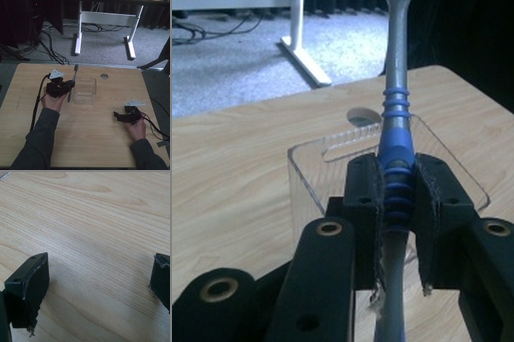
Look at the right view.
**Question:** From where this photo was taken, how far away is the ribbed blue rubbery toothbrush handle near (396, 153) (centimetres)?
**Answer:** roughly 10.3 cm

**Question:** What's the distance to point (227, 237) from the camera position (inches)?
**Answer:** roughly 10.7 in

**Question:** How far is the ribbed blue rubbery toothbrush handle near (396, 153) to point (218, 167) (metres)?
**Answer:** roughly 0.262 m

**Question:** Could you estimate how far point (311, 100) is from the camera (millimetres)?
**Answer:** roughly 430 mm

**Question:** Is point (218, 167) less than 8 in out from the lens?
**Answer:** nope

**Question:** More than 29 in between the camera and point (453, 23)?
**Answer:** yep

